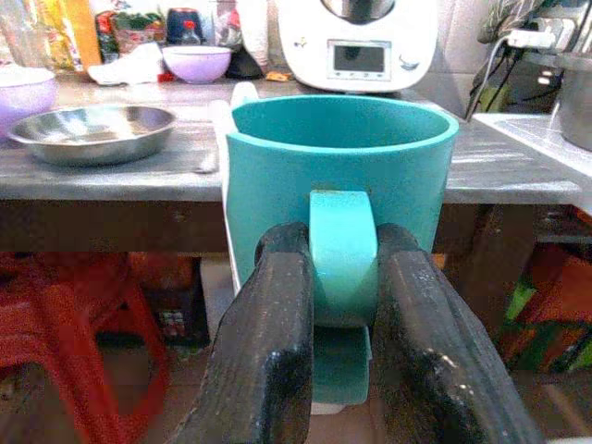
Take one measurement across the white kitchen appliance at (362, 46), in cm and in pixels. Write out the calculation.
Physical size: about 28.2 cm
Opposite edges: (282, 46), (435, 46)
Apparent size = 435 - 282 = 153 px
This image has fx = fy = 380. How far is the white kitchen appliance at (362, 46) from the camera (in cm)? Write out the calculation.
Distance from the camera = focal length * physical size / apparent size = 380 * 28.2 / 153 = 70.0 cm
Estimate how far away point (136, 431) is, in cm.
78.1
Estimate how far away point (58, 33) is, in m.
0.822
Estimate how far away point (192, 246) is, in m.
0.406
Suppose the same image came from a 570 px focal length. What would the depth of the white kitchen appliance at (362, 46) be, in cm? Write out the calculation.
Distance from the camera = focal length * physical size / apparent size = 570 * 28.2 / 153 = 105.1 cm
